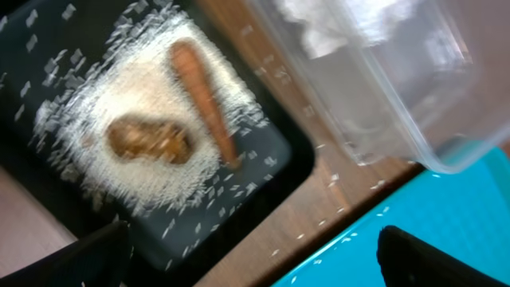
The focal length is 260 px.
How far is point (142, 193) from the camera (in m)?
0.229
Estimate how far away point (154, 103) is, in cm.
22.6
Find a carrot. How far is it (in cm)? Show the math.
Position in the image: (185, 58)
Edge pixels: (175, 42), (236, 156)
Apparent size = √((236 - 175)² + (156 - 42)²) = 129 px
True size ≈ 10.9 cm
Distance from the camera = focal length · true size / apparent size = 260 · 10.9 / 129 = 22.0 cm
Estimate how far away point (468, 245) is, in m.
0.302
